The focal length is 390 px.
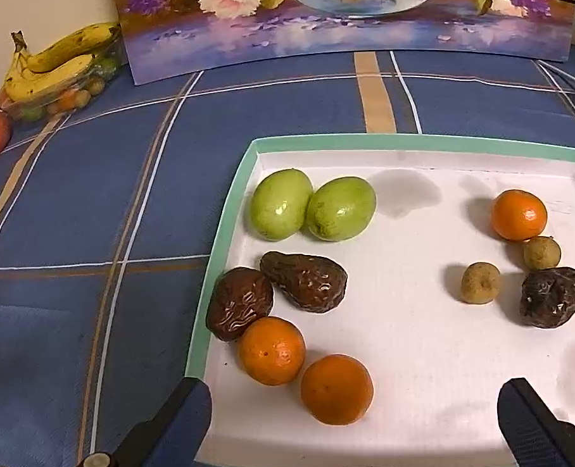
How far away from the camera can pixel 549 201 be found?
9.89 inches

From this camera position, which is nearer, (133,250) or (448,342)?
(448,342)

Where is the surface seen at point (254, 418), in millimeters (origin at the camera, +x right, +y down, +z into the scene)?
(-20, 98, 192)

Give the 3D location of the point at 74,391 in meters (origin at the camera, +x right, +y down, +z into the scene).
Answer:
(-0.150, 0.100, 0.220)

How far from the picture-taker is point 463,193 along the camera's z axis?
268 mm

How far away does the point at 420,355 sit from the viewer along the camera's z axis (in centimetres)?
19.8

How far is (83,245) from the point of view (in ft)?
0.993

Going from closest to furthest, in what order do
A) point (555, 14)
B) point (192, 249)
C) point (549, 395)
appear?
point (549, 395) → point (192, 249) → point (555, 14)

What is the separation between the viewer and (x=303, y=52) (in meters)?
0.442

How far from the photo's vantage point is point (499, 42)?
396mm

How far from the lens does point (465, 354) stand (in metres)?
0.193

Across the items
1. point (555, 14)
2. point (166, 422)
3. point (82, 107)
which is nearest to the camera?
point (166, 422)

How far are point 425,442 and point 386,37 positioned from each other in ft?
1.417

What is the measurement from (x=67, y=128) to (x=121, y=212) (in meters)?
0.232

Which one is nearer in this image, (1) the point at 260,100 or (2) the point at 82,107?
(1) the point at 260,100

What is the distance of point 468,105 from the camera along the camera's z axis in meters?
0.335

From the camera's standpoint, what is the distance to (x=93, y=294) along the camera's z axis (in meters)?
0.268

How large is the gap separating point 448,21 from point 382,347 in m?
0.400

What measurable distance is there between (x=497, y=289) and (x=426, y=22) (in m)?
0.357

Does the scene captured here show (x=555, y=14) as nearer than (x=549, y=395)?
No

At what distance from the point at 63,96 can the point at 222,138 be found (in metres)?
0.308

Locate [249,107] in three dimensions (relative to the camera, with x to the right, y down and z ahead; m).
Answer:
(-0.040, -0.126, 0.376)
